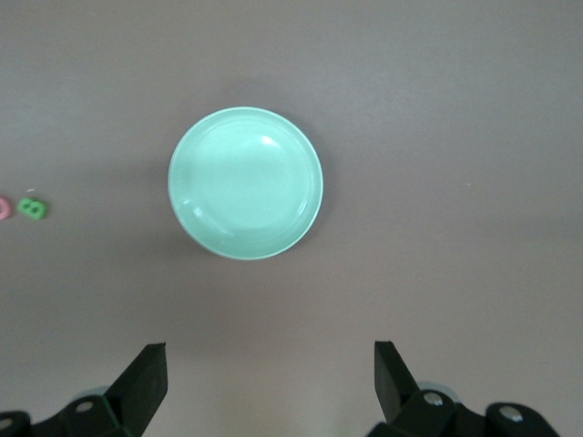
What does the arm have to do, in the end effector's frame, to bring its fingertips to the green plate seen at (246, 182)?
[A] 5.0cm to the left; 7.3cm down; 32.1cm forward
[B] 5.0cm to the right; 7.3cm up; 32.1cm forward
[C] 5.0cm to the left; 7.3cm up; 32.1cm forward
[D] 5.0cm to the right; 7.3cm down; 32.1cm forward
[C] 5.0cm to the left; 7.3cm up; 32.1cm forward
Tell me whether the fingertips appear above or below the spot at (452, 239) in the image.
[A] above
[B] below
[B] below
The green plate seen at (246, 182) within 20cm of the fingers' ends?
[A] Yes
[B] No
[B] No
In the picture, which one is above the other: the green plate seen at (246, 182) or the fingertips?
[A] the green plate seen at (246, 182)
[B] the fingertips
[A] the green plate seen at (246, 182)
